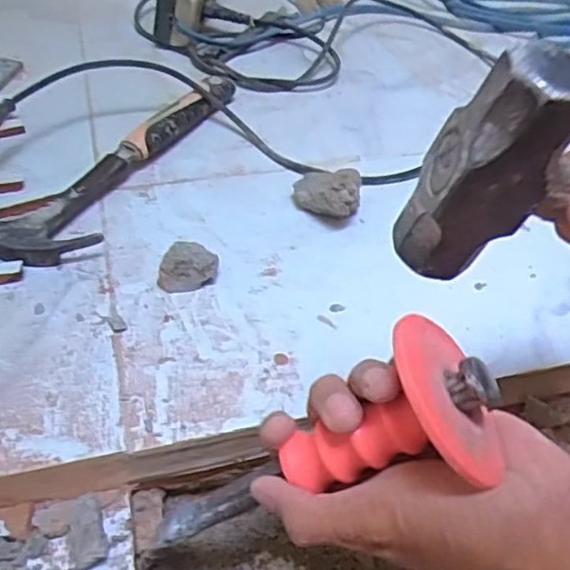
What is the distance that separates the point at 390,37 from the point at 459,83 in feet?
0.38

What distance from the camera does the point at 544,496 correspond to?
0.874 ft

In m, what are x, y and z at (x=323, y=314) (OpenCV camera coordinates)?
(0.027, 0.021, 0.459)

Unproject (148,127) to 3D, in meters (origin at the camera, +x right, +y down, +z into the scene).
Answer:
(-0.119, -0.138, 0.559)

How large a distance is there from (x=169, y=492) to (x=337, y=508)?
162mm

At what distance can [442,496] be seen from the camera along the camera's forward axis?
10.42 inches

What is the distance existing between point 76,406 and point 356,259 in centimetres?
23.2

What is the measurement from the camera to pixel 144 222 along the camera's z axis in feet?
1.68

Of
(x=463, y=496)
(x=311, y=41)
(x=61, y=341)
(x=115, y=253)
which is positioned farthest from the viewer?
(x=311, y=41)

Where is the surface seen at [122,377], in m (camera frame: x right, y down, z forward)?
(-0.103, 0.059, 0.410)

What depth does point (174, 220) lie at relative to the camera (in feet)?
1.69

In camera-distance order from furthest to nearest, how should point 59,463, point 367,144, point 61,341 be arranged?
1. point 367,144
2. point 61,341
3. point 59,463

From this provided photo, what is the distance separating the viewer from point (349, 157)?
59.3 cm

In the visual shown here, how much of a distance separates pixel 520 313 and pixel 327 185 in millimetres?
174

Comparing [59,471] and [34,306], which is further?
[34,306]

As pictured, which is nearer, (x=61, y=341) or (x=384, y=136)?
(x=61, y=341)

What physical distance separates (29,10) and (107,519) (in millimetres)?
606

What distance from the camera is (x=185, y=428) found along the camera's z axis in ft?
1.27

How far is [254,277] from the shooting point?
18.90 inches

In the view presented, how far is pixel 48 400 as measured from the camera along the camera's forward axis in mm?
394

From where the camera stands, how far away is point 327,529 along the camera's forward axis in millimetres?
288

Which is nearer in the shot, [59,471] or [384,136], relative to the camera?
[59,471]

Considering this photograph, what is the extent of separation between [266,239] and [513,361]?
0.20 m
